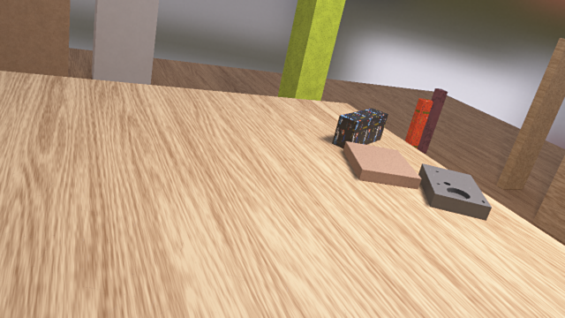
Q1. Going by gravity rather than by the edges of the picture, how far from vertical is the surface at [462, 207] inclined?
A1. approximately 0°

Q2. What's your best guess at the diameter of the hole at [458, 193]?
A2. approximately 1.7in

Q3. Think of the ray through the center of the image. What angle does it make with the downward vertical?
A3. approximately 68°

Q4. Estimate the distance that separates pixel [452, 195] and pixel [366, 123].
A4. approximately 11.4in

